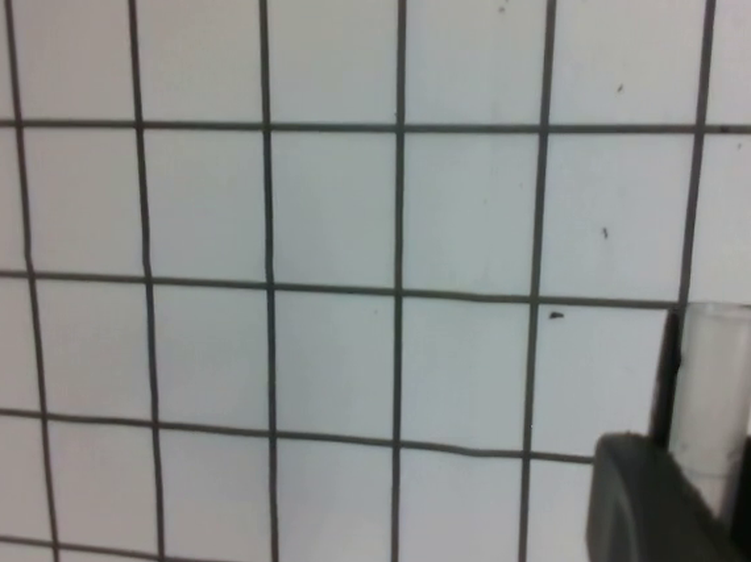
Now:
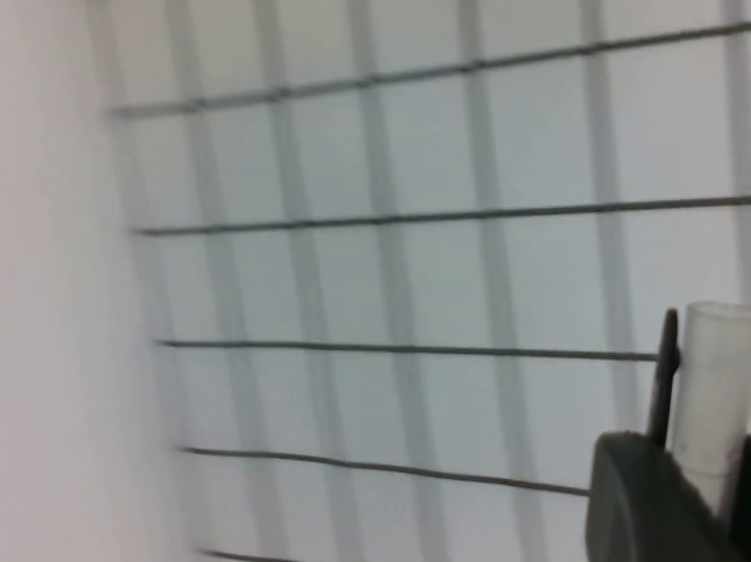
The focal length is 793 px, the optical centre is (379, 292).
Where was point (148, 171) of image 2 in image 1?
out of view
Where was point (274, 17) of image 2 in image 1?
out of view
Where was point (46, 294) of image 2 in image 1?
out of view
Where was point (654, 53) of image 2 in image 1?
out of view
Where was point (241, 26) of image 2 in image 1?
out of view
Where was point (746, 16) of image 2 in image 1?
out of view
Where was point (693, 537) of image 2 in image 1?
on the gripper
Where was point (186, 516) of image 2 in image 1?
out of view
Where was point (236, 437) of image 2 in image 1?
out of view
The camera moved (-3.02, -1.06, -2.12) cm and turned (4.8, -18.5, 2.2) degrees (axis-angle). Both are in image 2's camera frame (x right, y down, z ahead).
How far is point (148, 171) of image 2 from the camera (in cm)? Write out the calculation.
Match in image 1: out of view, so can't triangulate
Depth by eye ≈ 44.4 cm
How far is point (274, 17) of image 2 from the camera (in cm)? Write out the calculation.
Match in image 1: out of view, so can't triangulate
Depth by eye ≈ 38.9 cm
